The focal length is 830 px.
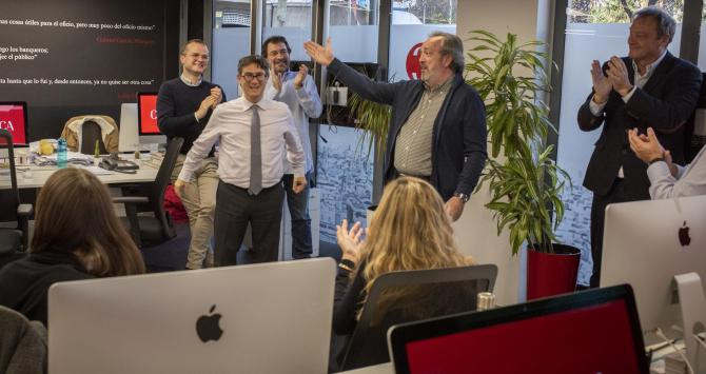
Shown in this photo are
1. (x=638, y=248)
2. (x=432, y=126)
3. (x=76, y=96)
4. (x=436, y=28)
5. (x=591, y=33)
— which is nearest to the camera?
(x=638, y=248)

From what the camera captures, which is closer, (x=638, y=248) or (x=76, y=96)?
(x=638, y=248)

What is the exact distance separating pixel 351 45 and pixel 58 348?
18.3ft

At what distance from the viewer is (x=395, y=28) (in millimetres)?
6453

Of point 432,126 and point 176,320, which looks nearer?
point 176,320

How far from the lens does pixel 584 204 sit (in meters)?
5.23

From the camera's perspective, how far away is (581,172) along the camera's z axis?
5230mm

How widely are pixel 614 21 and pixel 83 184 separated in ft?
11.8

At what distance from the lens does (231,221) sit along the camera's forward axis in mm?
4855

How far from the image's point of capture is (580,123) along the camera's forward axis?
4453 mm

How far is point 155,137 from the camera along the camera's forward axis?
21.6 ft

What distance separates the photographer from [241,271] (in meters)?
1.51

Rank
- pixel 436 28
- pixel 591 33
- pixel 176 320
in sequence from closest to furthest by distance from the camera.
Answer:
pixel 176 320 → pixel 591 33 → pixel 436 28

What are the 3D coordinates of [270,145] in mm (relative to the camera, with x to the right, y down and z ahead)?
(-483, -240, 4871)

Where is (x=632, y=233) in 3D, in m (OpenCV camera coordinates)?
(0.68, 0.11, 2.04)

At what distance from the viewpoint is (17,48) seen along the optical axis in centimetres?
822

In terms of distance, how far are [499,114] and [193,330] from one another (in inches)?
133

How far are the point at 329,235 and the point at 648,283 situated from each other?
17.1ft

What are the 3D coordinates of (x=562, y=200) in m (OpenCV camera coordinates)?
(1.30, 0.09, 5.21)

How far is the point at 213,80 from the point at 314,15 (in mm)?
2381

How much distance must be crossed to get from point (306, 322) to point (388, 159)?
2.85 meters

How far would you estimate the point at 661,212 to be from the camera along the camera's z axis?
2.09m

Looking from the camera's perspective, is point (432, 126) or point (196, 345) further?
point (432, 126)
